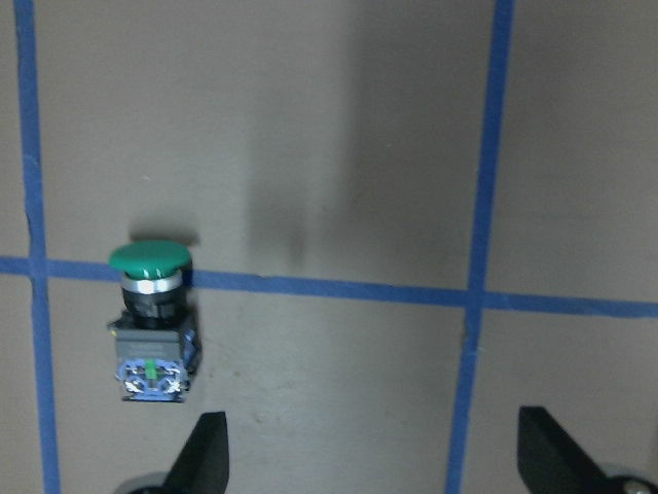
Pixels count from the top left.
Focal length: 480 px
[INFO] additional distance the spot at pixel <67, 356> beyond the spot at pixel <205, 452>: 14.6 centimetres.
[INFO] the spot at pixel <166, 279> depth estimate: 23.4 centimetres.
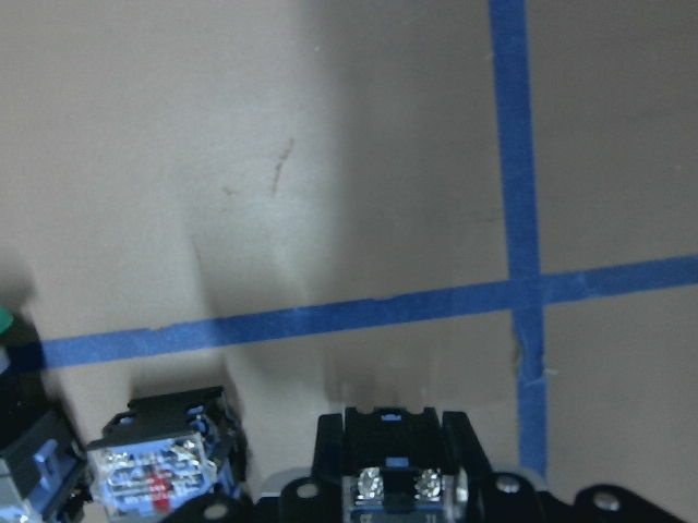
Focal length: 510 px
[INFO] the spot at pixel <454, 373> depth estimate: 17.1 centimetres.
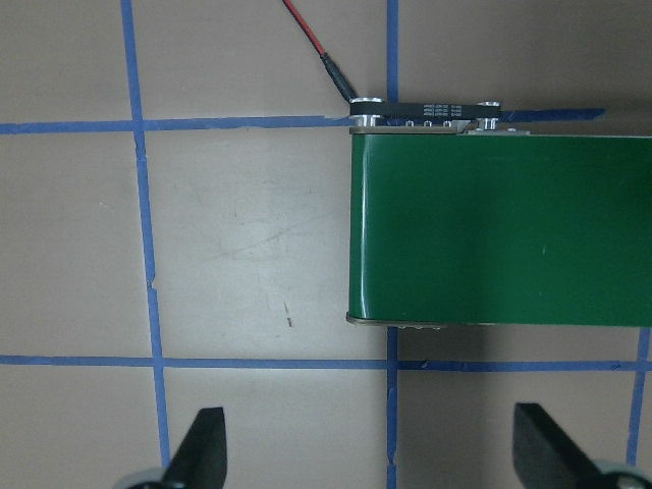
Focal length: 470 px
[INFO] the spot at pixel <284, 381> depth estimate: 48.3 centimetres.
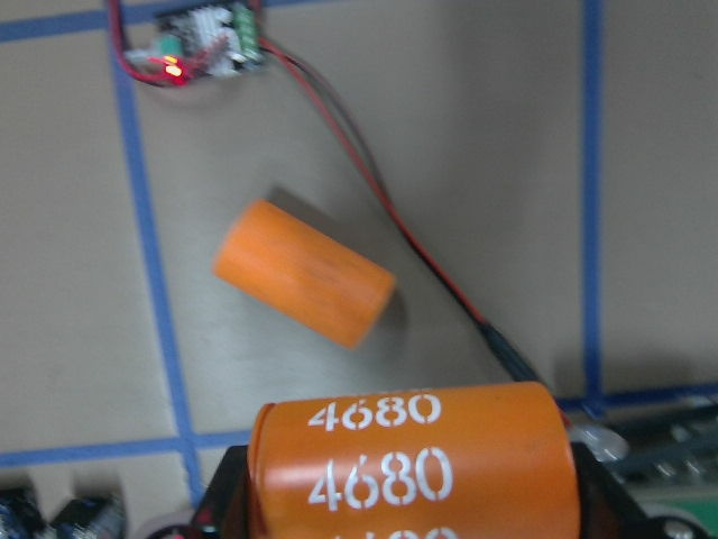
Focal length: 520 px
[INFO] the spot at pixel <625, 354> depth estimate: 29.7 centimetres.
